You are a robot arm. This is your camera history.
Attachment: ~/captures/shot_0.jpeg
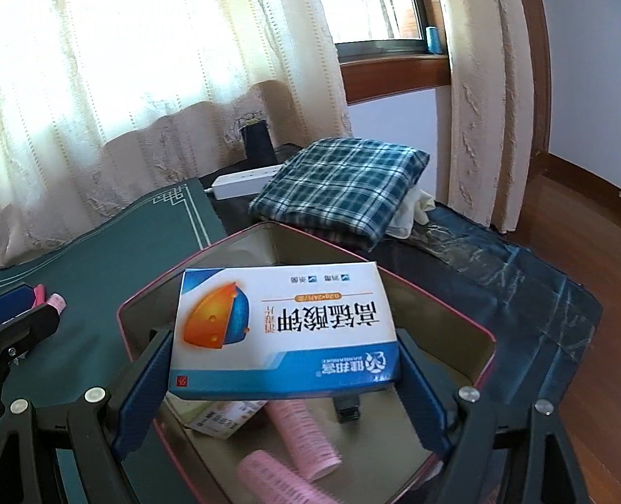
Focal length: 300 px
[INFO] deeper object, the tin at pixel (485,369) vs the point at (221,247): The point at (221,247)
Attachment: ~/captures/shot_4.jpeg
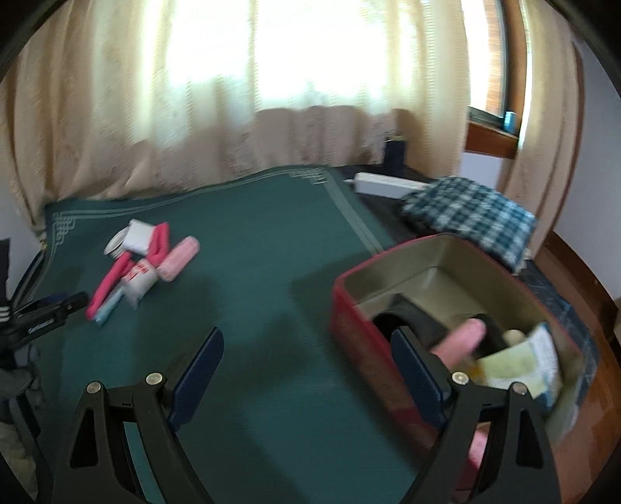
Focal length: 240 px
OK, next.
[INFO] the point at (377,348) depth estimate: 14.8 cm
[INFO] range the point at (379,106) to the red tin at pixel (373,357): 55.4 cm
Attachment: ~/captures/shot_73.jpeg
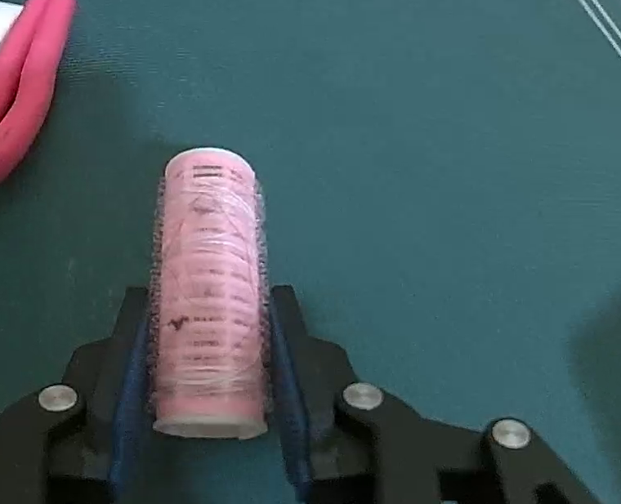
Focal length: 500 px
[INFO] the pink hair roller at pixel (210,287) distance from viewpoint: 10.2 cm
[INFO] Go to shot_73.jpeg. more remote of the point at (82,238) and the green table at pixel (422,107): The green table at pixel (422,107)
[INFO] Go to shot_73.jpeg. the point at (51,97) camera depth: 17.1 cm
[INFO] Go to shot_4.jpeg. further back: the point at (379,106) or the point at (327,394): The point at (379,106)
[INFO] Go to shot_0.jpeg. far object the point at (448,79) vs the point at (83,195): The point at (448,79)
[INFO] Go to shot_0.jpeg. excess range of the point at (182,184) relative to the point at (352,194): 26.7 cm
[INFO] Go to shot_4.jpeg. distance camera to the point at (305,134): 49.2 cm
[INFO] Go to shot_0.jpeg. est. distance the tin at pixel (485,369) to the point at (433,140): 102.2 cm
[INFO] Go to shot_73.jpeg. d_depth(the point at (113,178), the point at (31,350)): 3.3 cm
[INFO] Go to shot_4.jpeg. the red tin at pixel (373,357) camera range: 15.5 cm
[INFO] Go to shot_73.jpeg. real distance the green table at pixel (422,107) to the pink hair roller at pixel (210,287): 12.5 cm
